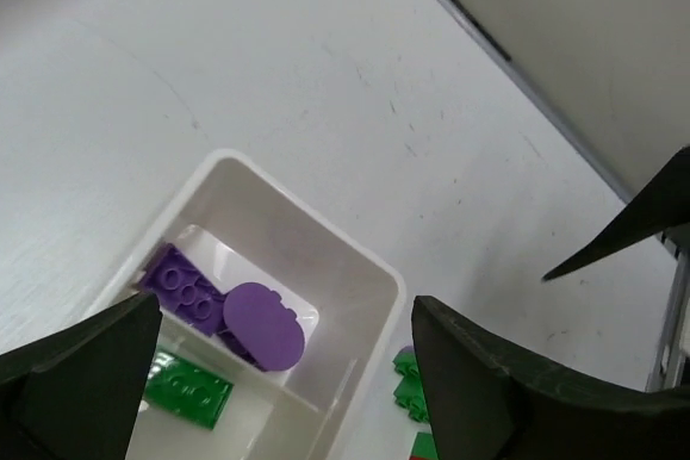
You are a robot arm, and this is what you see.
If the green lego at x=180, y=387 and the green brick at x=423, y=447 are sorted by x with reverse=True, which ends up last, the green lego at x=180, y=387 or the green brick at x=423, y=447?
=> the green lego
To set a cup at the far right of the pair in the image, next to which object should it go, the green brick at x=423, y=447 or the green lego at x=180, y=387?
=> the green brick
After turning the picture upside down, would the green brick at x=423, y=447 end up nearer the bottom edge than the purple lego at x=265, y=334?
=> no
